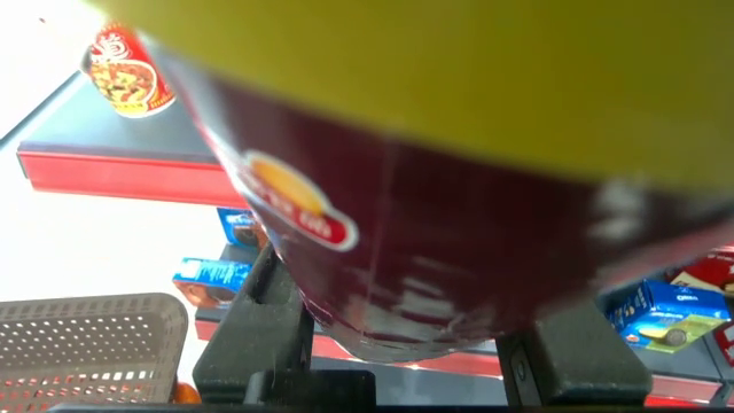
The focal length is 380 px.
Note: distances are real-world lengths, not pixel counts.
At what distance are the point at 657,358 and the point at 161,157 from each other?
2.512 feet

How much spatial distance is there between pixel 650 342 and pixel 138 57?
2.566 ft

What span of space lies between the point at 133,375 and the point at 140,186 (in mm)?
171

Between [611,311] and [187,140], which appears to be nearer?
[187,140]

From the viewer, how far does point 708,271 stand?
0.635 m

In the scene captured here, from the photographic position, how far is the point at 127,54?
32.7 centimetres

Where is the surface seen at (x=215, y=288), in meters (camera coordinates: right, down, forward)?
(-0.254, 0.126, 0.639)

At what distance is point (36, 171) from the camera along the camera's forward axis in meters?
0.367

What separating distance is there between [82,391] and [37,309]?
9.1cm

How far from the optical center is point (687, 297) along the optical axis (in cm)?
53.5

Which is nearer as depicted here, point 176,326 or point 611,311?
point 176,326

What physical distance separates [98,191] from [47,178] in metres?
0.051

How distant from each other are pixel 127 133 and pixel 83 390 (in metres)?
0.236

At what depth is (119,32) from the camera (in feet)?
1.031

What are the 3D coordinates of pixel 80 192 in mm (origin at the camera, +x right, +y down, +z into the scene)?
(-281, -21, 373)

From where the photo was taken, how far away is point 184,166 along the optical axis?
0.338 m

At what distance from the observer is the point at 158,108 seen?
37.6 cm

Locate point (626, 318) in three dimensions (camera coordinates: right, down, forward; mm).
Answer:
(405, 164, 592)

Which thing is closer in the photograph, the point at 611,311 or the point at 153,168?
the point at 153,168

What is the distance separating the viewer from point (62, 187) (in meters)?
0.373

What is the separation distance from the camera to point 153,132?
14.19 inches
